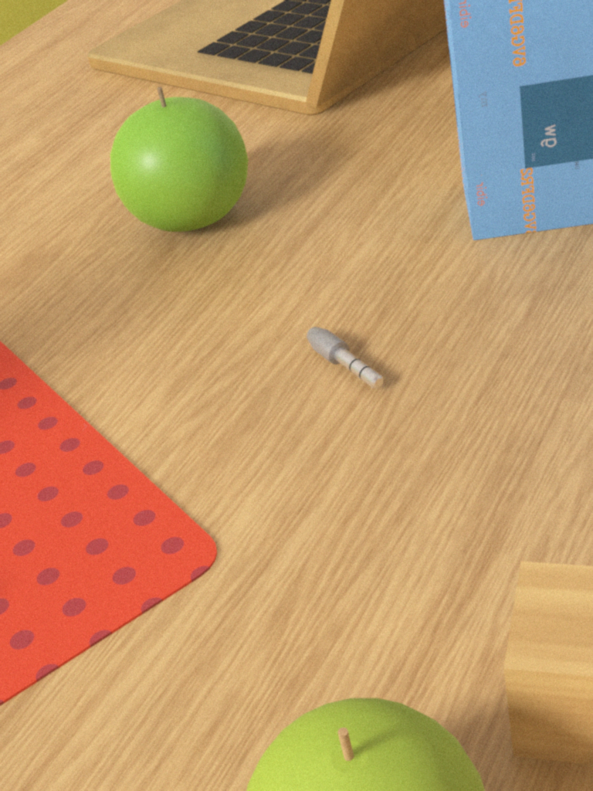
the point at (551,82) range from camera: 53.8 centimetres
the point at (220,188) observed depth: 61.5 centimetres
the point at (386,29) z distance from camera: 73.0 centimetres
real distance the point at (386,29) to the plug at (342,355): 29.5 centimetres
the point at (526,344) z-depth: 51.7 centimetres
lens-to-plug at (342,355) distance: 52.0 centimetres
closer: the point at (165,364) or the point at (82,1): The point at (165,364)
